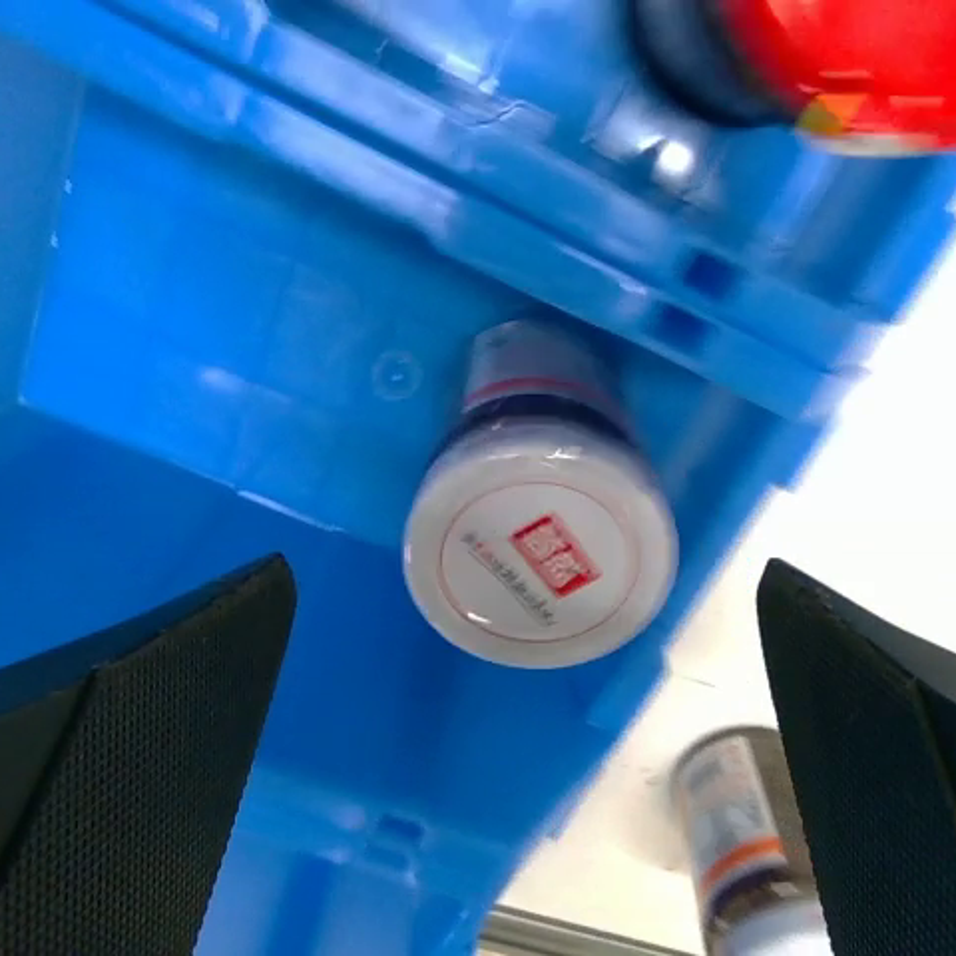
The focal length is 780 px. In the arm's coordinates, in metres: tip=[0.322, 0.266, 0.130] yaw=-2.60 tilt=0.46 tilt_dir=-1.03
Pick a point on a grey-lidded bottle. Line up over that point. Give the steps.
Grey-lidded bottle: at (540, 548)
Where the gripper would land: (527, 527)
Error right in the picture ≈ 0.002 m
Error up in the picture ≈ -0.006 m
Picture right, in the arm's axes = (cos(yaw), sin(yaw)) = (cos(-2.60), sin(-2.60)) = (-0.857, -0.516)
Picture up, in the arm's axes = (-sin(yaw), cos(yaw)) = (0.516, -0.857)
Move = error right × picture right + error up × picture up = 0.002 × (-0.857, -0.516) + (-0.006) × (0.516, -0.857) = (-0.005, 0.004) m
Goal = tip + move = (0.322, 0.266) + (-0.005, 0.004) = (0.317, 0.270) m
Distance to move = √((-0.005)² + 0.004²) = 0.006 m
Already lined up (within 0.02 m)? 0.006 < 0.02, so yes
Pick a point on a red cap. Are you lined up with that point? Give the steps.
Red cap: at (915, 60)
Where the gripper would land: (527, 527)
Error right in the picture ≈ 0.049 m
Error up in the picture ≈ 0.086 m
Picture right, in the arm's axes = (cos(yaw), sin(yaw)) = (cos(-2.60), sin(-2.60)) = (-0.857, -0.516)
Picture up, in the arm's axes = (-sin(yaw), cos(yaw)) = (0.516, -0.857)
Move = error right × picture right + error up × picture up = 0.049 × (-0.857, -0.516) + 0.086 × (0.516, -0.857) = (0.002, -0.099) m
Goal = tip + move = (0.322, 0.266) + (0.002, -0.099) = (0.324, 0.167) m
Distance to move = √(0.002² + (-0.099)²) = 0.099 m
Lined up (within 0.02 m)? 0.099 ≥ 0.02, so no
